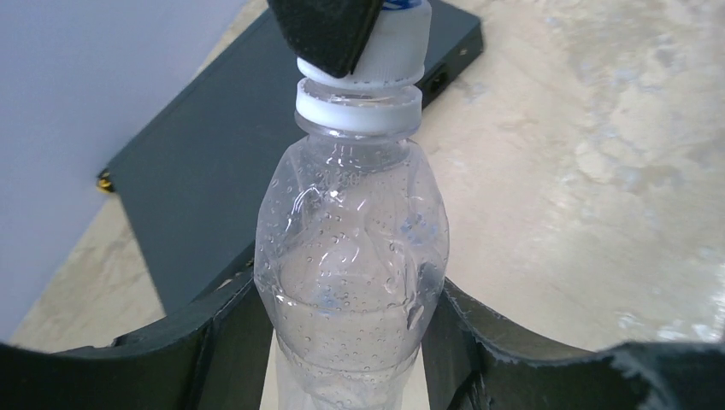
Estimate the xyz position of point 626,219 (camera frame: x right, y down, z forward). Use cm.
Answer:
(21.0, 1.0, 29.6)

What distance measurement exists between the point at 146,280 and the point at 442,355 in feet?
1.572

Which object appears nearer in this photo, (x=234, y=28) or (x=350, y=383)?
(x=350, y=383)

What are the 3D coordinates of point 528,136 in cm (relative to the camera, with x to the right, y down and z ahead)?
(15.5, -6.8, 35.3)

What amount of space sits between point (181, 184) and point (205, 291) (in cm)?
14.6

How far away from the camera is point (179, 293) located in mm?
379

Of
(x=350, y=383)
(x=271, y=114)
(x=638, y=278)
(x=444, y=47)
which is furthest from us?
(x=271, y=114)

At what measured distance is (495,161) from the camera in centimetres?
35.6

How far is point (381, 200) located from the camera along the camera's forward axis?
0.090 m

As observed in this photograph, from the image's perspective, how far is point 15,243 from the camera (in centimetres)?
49.1

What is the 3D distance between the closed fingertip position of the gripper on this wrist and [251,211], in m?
0.265

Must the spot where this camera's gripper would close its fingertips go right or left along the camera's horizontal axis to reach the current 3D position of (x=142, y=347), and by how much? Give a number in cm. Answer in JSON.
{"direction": "left", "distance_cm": 3.3}

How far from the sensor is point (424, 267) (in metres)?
0.099

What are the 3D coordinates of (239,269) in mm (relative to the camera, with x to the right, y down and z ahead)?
(-132, 65, 383)

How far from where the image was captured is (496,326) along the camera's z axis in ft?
0.271

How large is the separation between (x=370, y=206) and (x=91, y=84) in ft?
1.907

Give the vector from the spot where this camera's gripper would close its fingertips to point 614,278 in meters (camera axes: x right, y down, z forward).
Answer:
(0.199, 0.032, 0.136)

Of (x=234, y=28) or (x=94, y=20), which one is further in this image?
(x=234, y=28)

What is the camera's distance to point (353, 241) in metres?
0.090

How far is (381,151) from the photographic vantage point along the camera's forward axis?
0.089m

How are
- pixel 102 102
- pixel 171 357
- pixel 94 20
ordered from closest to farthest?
pixel 171 357, pixel 94 20, pixel 102 102

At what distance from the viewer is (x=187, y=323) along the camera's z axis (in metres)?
0.083

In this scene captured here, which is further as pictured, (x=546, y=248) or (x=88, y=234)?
(x=88, y=234)

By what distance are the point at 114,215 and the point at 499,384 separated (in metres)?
0.622

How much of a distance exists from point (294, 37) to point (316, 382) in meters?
0.096

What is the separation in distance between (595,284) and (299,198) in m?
0.283

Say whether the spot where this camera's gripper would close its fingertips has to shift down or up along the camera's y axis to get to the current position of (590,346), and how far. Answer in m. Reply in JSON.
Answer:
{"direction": "down", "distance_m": 0.080}
